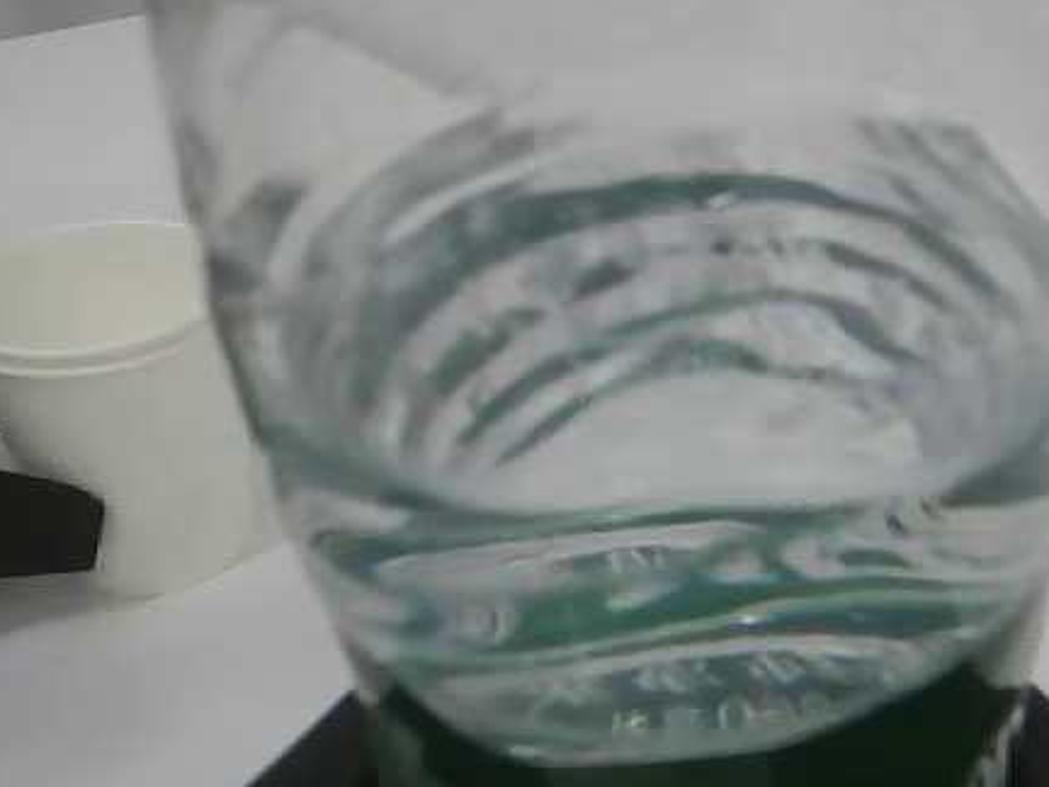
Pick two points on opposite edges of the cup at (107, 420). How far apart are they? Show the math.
Real size ≈ 10.6 cm
Edge pixels: (51, 231), (160, 594)
Apparent size = √((160 - 51)² + (594 - 231)²) = 379 px
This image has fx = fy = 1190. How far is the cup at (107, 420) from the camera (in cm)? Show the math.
Depth = focal length · real size / apparent size = 1190 · 10.6 / 379 = 33.3 cm
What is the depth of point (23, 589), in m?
0.349
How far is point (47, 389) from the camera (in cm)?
29.8
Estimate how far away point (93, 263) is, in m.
0.336
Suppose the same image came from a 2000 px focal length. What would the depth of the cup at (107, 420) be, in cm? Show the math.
Depth = focal length · real size / apparent size = 2000 · 10.6 / 379 = 55.9 cm
